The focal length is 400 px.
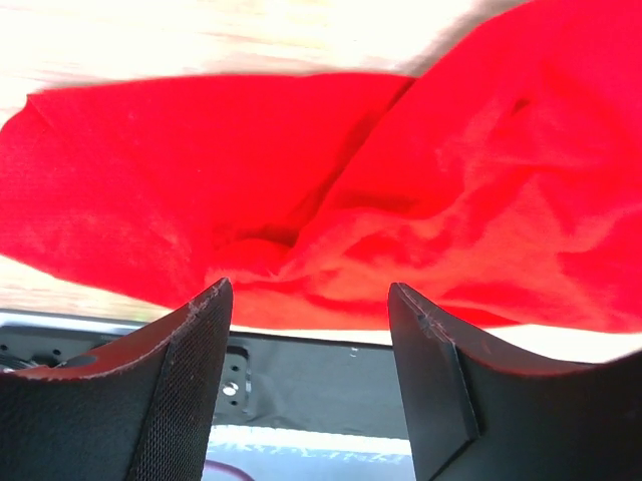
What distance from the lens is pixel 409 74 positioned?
0.751 ft

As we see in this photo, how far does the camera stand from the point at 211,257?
0.247m

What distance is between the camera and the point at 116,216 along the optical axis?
0.236 metres

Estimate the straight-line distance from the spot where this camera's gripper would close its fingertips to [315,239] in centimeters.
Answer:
8.3

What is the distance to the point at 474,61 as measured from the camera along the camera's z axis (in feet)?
0.666

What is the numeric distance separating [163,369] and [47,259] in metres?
0.209

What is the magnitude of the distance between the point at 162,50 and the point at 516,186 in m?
0.220

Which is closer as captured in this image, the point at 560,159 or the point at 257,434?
the point at 560,159

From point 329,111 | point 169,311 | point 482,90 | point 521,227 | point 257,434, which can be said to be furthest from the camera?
point 257,434

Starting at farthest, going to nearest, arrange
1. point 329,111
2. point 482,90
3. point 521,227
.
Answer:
point 521,227, point 329,111, point 482,90

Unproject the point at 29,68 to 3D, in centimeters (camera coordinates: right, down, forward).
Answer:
(-16.8, -10.0, 22.5)

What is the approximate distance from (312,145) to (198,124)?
67 mm

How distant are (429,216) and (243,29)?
150 millimetres

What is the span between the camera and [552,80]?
0.207m

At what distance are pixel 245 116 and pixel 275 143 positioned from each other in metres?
0.023

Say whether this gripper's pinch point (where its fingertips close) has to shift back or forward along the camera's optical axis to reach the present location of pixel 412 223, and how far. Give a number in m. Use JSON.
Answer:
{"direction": "forward", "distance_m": 0.085}

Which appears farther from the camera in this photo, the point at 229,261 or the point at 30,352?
the point at 30,352

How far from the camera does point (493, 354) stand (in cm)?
8.0

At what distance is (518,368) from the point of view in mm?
69

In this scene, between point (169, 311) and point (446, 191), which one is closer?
point (446, 191)

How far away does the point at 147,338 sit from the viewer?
9.1cm

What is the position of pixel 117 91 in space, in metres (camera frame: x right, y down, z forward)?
(-0.115, -0.085, 0.220)

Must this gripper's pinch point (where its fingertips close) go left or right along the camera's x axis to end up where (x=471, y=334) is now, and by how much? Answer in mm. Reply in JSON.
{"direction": "right", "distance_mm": 39}

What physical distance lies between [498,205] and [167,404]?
0.714ft

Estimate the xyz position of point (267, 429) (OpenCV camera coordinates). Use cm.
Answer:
(-5.0, 17.0, 35.7)

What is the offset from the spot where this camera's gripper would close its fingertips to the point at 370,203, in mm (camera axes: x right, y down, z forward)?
(32, -41, 85)

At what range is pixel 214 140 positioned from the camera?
0.230 m
